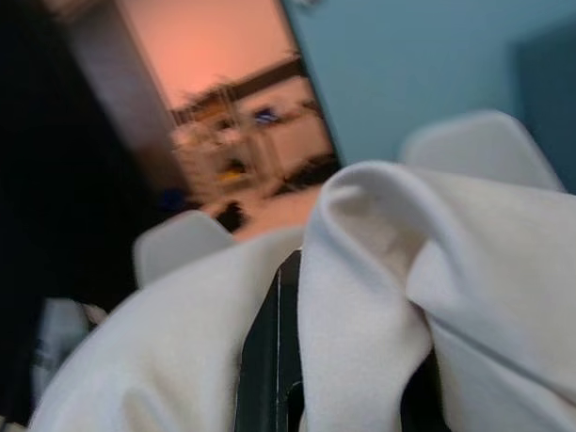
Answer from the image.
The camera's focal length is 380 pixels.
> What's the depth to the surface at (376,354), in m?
0.061 metres.
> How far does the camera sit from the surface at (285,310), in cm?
7.3 centimetres.
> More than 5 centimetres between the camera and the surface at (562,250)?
Yes.
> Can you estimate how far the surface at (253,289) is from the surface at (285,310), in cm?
2.4 centimetres.
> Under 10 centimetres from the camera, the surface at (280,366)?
Yes.
